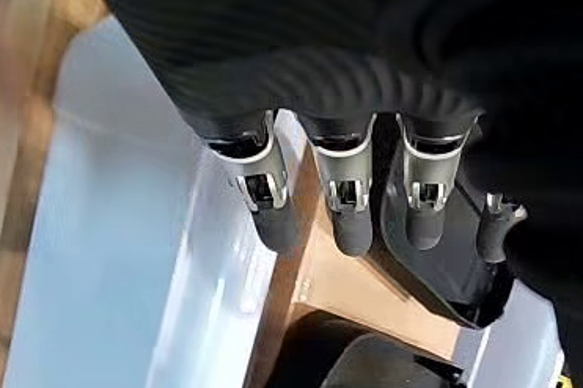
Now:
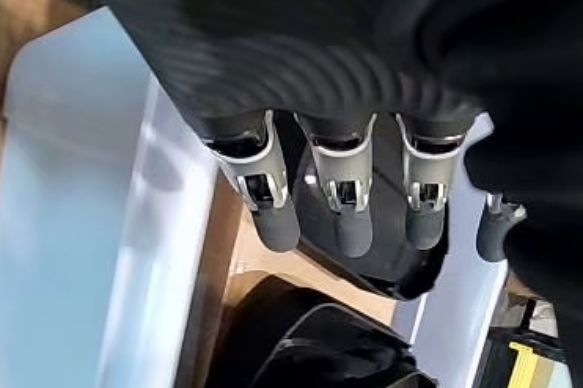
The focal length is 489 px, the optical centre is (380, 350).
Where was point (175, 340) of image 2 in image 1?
[236, 376]
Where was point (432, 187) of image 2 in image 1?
on the gripper
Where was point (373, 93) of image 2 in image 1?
on the gripper
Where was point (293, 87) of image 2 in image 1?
on the gripper
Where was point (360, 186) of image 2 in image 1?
on the gripper
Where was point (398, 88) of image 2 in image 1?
on the gripper
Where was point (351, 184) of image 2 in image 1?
on the gripper
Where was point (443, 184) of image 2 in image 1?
on the gripper
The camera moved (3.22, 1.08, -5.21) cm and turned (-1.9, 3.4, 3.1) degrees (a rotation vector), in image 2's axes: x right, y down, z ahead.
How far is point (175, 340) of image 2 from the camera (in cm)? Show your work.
In image 1: (236, 376)
Lens distortion: small
With the camera's turn undone = (236, 376) rotated by (1.9, -3.4, -3.1) degrees = (205, 369)
Disparity in x = 205 − 175 = 30 px
Pixels from centre = 205 − 380 = -175 px
Depth = (focal length × move right − pixels from centre × move ahead) / disparity = (489 × 3.22 − (-175) × (-5.21)) / 30 = (1574.58 − 911.75) / 30 = 662.83 / 30 = 22.1 cm
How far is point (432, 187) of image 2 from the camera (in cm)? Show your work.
In image 1: it moves with the camera, so can't triangulate
Depth ≈ 15.9 cm
